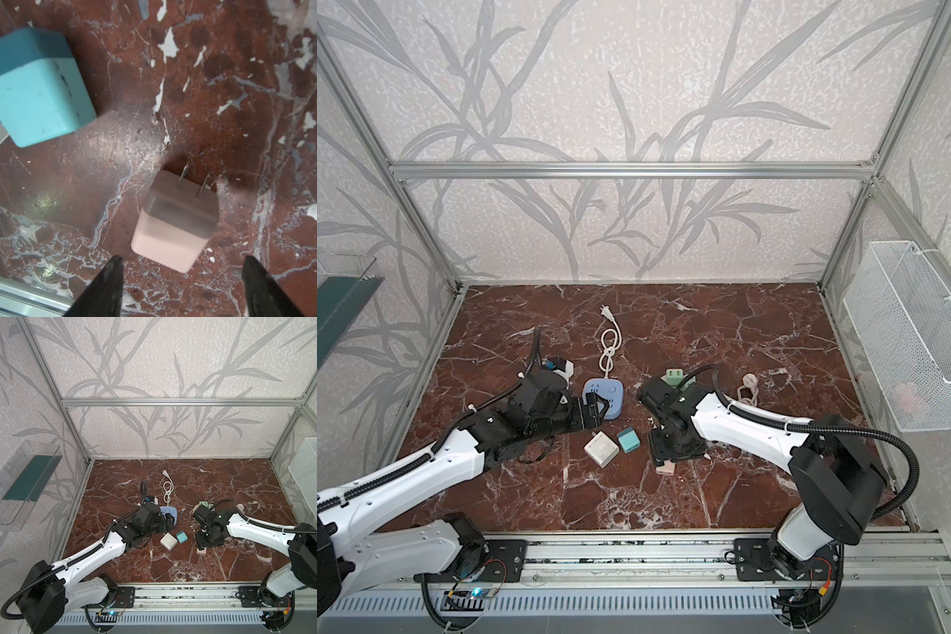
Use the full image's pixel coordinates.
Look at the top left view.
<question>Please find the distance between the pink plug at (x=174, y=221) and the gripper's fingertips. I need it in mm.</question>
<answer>around 20 millimeters</answer>
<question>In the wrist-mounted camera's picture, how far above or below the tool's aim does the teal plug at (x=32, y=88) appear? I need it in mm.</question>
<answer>72 millimeters up</answer>
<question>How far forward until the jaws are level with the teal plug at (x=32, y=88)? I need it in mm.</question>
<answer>around 32 millimeters</answer>
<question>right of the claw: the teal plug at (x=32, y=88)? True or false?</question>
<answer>false</answer>
